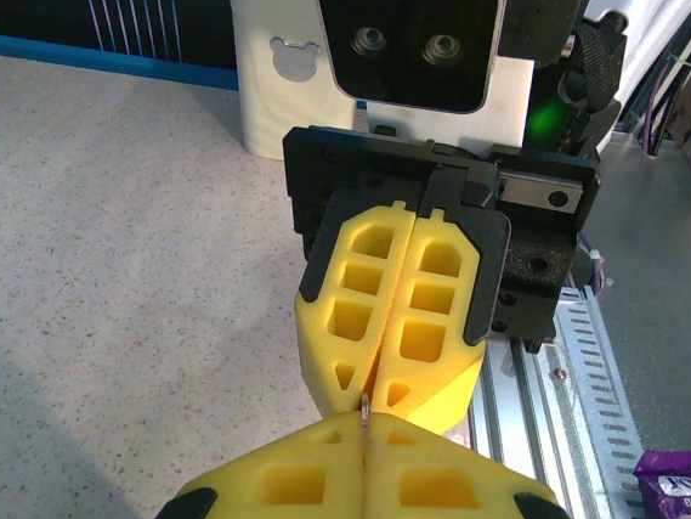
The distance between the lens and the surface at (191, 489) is 6.4 centimeters.
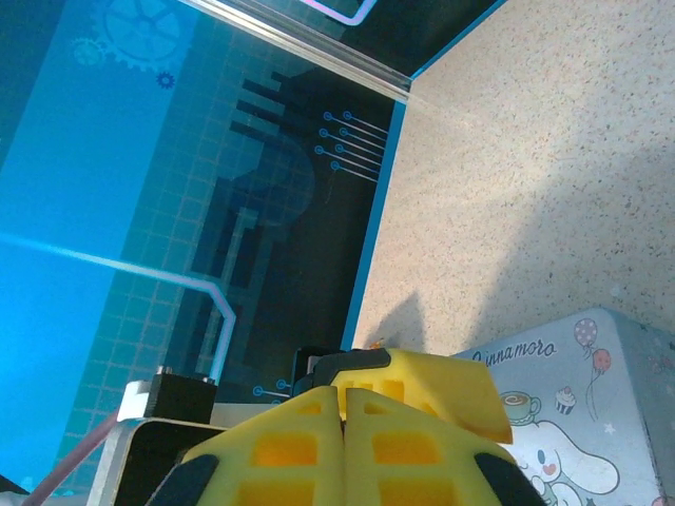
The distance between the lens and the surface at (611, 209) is 34.2 centimeters.
